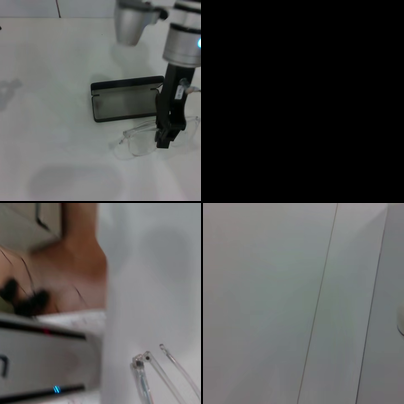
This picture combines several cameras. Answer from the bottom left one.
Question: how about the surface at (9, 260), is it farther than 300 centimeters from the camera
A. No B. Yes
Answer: A. No

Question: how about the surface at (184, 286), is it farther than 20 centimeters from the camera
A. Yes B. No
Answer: A. Yes

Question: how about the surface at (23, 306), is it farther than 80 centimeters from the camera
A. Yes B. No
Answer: A. Yes

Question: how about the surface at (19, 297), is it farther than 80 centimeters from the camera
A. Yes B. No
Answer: A. Yes

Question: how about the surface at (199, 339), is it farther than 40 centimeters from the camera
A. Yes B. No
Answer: B. No

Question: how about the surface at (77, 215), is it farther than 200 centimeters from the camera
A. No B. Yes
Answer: A. No

